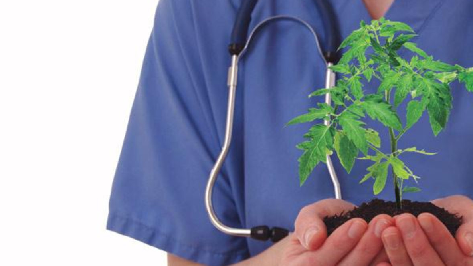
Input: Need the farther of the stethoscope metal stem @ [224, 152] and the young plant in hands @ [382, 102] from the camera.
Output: My answer is the stethoscope metal stem.
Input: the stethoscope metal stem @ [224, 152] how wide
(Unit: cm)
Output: Close to 0.6 centimeters.
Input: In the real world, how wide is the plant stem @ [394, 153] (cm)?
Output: Around 0.4 centimeters across.
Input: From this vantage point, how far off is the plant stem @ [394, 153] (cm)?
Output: It's about 112.2 centimeters away.
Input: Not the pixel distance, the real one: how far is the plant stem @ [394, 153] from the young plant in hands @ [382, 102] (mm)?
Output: I'd say 63 millimeters.
